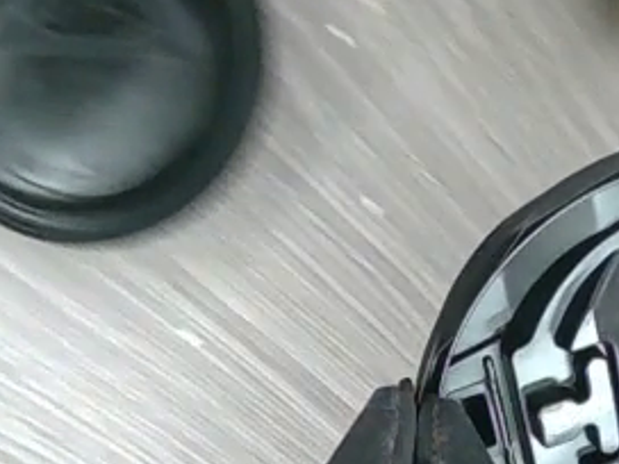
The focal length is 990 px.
Q: Say the depth of the spot at pixel (476, 214). [cm] Answer in JSON.
A: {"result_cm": 34.9}
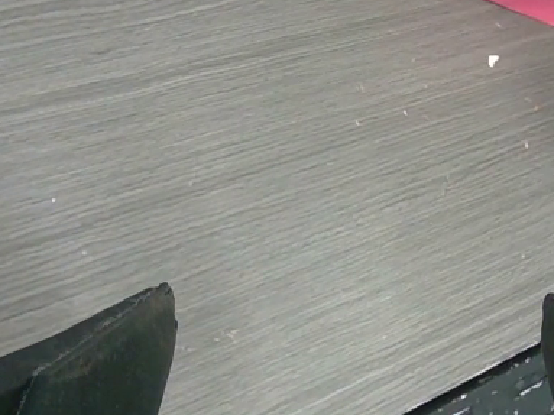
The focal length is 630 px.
Q: Say the depth of the spot at pixel (81, 198). [cm] Answer in JSON.
A: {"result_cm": 33.4}
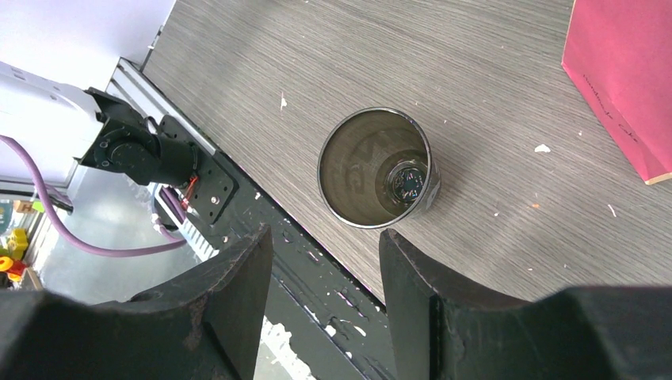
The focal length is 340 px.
Q: Say the depth of the spot at pixel (538, 76). [cm] Answer in JSON.
A: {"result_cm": 28.1}
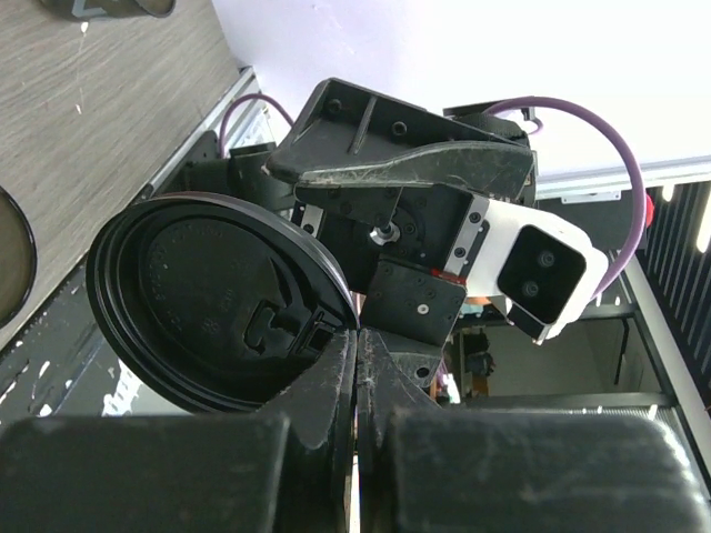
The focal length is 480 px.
Q: Say the depth of the spot at pixel (287, 315). [cm] Answer in JSON.
A: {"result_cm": 14.7}
